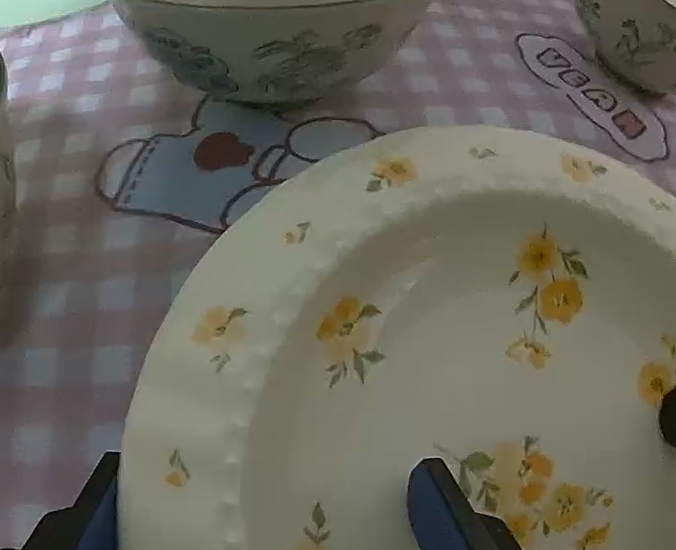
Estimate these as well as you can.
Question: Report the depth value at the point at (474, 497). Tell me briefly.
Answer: The depth of the point at (474, 497) is 12.2 centimetres.

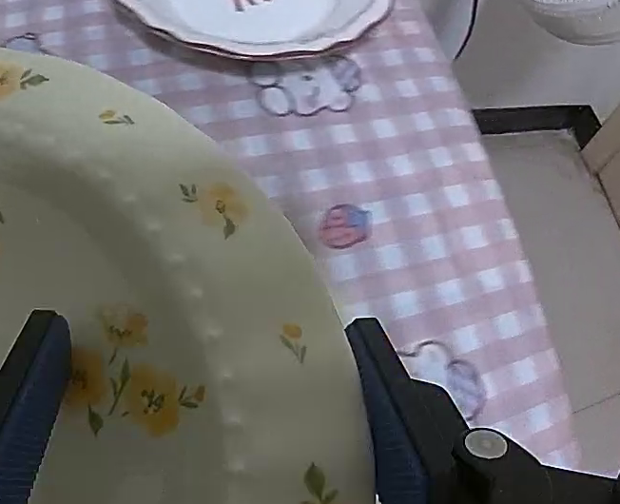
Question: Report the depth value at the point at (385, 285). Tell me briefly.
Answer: The depth of the point at (385, 285) is 27.3 centimetres.

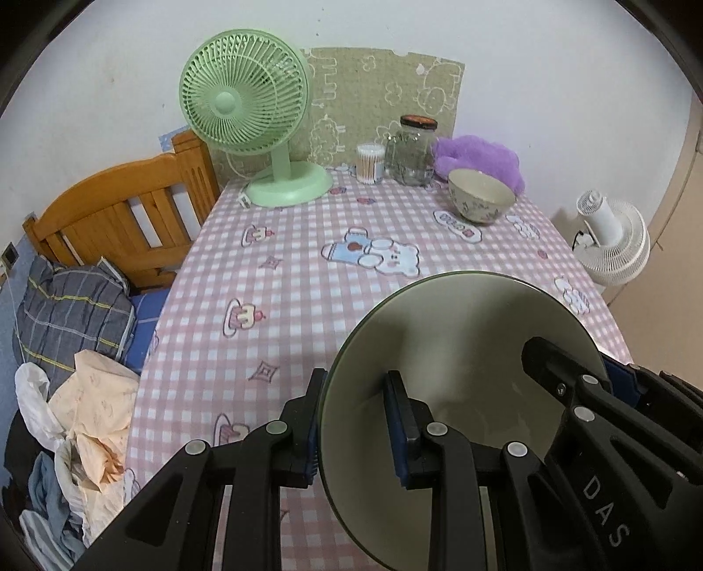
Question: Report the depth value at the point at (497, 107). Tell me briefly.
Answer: The depth of the point at (497, 107) is 43.0 centimetres.

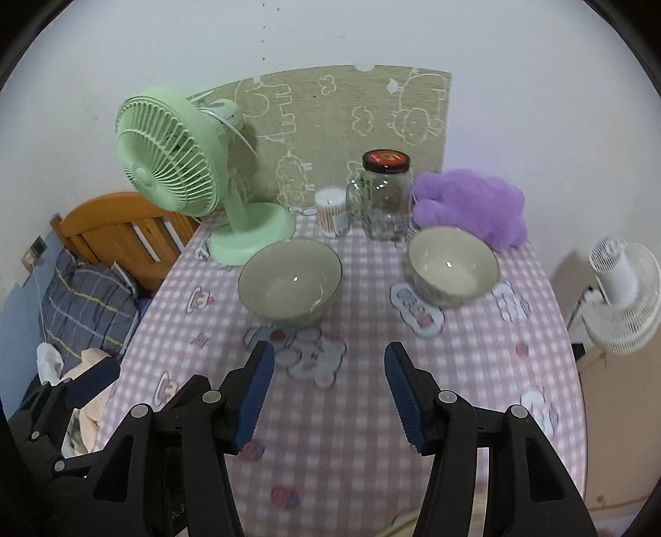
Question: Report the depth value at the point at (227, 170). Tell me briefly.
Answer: The depth of the point at (227, 170) is 27.3 centimetres.

